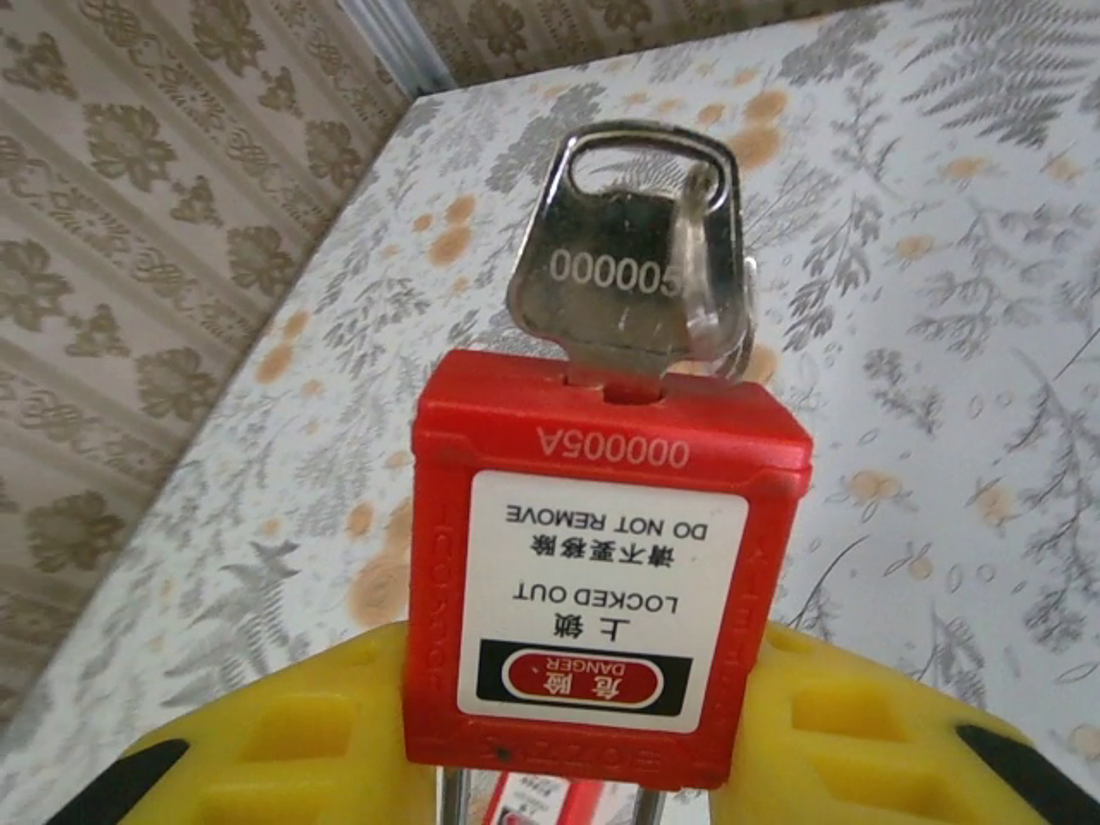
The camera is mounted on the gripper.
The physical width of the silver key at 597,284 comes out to 0.023 m.
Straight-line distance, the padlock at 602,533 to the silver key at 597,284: 0.025 m.
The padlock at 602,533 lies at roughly 0.066 m from the camera.
